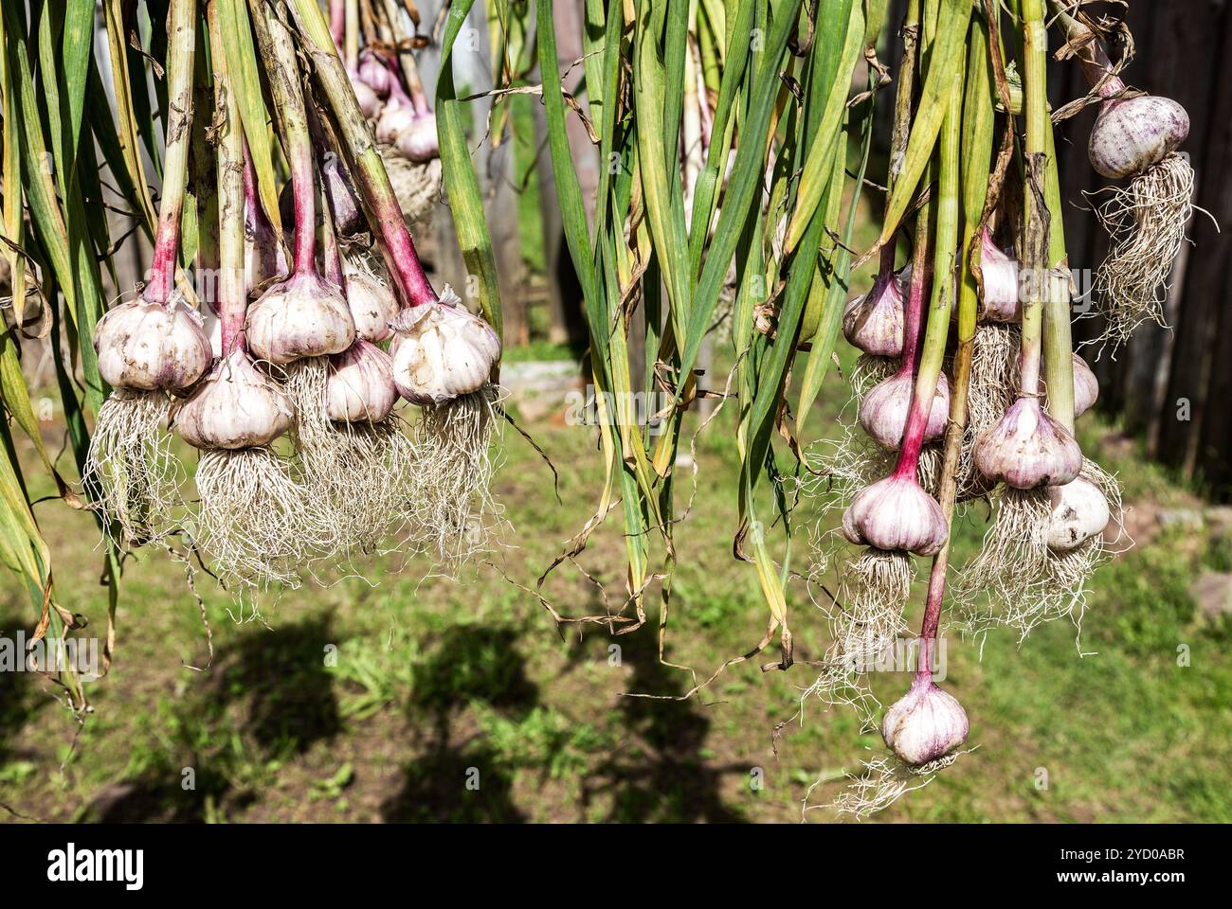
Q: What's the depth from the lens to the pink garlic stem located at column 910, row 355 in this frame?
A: ~75.6 cm
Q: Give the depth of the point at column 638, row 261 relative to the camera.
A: ~80.8 cm
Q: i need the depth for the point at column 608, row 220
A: ~79.5 cm
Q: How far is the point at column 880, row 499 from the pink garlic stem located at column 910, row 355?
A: ~7.1 cm
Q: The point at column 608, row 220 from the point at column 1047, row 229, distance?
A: ~21.4 cm
